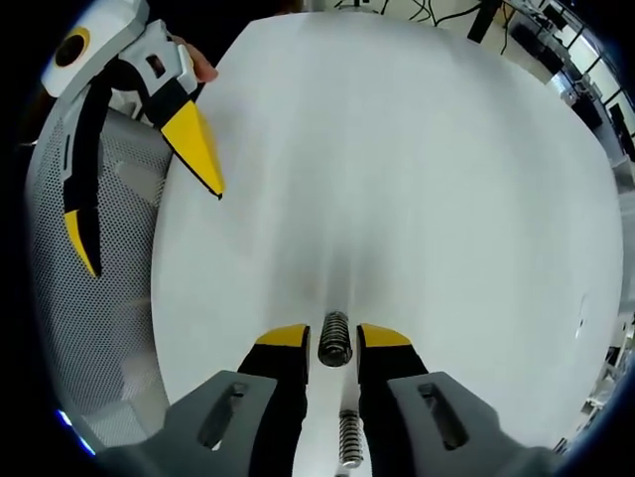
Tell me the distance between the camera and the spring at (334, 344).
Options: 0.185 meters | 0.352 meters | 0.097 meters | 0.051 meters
0.097 meters
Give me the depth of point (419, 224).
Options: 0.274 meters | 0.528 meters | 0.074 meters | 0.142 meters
0.142 meters
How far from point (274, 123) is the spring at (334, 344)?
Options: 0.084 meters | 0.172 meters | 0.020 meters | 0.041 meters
0.172 meters
